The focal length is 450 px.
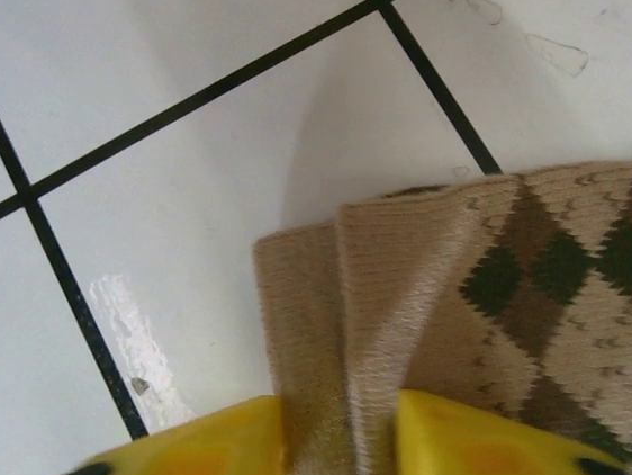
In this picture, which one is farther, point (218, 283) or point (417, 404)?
point (218, 283)

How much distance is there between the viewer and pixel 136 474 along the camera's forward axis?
6.1 centimetres

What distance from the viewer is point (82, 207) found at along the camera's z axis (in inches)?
4.34

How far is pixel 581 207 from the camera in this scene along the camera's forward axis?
0.093 meters

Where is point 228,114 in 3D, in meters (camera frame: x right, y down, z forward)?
(-0.021, -0.030, 0.111)

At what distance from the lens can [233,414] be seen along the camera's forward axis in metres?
0.080

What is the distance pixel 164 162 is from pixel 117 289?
3.3 cm

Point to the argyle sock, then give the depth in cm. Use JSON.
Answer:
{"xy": [554, 284], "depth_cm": 9.1}

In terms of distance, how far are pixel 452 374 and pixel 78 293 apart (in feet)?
0.288

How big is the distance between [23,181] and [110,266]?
0.106ft

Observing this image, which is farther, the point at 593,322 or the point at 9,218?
the point at 9,218

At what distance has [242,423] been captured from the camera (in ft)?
0.249

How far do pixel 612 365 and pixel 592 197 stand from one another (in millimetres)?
35

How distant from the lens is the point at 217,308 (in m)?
0.103

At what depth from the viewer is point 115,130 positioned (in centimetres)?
11.3

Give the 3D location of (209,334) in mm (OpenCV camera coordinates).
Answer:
(-25, 23, 103)

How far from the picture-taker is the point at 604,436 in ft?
0.281
